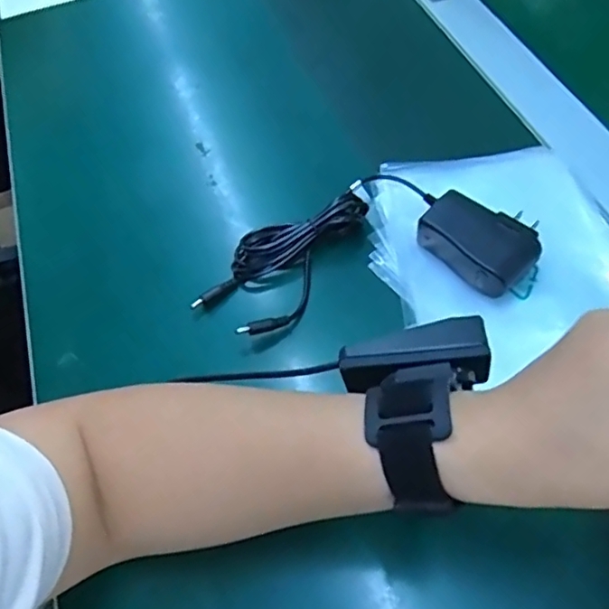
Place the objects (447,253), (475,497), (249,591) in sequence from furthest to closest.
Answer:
(447,253) → (249,591) → (475,497)

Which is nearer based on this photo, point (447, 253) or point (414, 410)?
point (414, 410)

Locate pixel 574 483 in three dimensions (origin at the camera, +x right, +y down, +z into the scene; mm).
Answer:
(96, 64, 212)

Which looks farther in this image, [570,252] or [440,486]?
[570,252]

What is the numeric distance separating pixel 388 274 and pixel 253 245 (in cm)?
9.5

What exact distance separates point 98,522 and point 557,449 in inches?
7.83

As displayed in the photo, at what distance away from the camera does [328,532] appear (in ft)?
1.117

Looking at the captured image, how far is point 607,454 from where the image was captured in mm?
201

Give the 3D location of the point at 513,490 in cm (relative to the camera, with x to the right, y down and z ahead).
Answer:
(7.8, 6.9, 22.2)

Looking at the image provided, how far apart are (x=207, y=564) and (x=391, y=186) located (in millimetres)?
289

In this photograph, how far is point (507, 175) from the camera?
43.5cm

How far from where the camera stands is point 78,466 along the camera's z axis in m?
0.268

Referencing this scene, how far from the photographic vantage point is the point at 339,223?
41.1 cm

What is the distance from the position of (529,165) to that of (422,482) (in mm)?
298

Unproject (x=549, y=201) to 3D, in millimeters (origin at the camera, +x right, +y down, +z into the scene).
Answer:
(173, -73, 421)

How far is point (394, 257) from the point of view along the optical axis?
413 millimetres

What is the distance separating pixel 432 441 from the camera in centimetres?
23.1

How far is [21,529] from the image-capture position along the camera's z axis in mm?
217

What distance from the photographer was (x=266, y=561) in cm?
33.7

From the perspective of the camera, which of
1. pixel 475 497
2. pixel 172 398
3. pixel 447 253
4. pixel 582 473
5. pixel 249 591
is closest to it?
pixel 582 473

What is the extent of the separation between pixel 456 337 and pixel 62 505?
0.188m

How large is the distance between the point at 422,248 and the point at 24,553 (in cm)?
29.3

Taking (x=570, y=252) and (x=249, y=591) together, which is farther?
(x=570, y=252)
